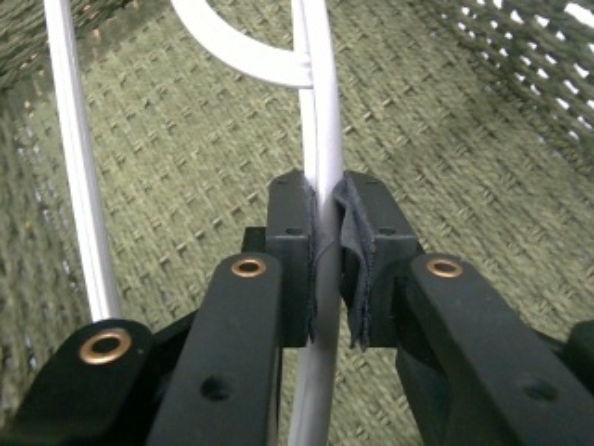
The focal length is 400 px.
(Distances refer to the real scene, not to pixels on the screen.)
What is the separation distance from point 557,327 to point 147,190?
222 millimetres

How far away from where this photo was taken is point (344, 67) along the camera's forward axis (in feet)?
0.76

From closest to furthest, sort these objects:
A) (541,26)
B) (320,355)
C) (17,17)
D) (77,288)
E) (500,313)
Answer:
(500,313) → (320,355) → (541,26) → (77,288) → (17,17)

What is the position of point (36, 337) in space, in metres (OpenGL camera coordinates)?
(-0.130, -0.057, -0.199)

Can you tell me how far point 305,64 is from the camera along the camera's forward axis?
0.10 metres

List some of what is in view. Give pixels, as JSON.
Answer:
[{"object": "hanger", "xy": [323, 186]}]

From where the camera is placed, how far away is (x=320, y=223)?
10.2 cm

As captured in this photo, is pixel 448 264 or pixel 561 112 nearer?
pixel 448 264

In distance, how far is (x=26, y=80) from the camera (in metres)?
0.29

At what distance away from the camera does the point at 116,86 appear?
10.48 inches

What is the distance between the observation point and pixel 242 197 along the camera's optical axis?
223 mm

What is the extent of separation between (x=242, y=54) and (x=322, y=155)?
32 mm

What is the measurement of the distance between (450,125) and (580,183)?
6.6cm

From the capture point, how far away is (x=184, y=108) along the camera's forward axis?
24.9 centimetres

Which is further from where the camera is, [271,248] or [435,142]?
[435,142]

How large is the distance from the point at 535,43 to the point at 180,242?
19.6 centimetres

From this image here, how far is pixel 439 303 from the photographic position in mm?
67

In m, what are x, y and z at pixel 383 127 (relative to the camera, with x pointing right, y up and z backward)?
(0.046, 0.051, -0.217)
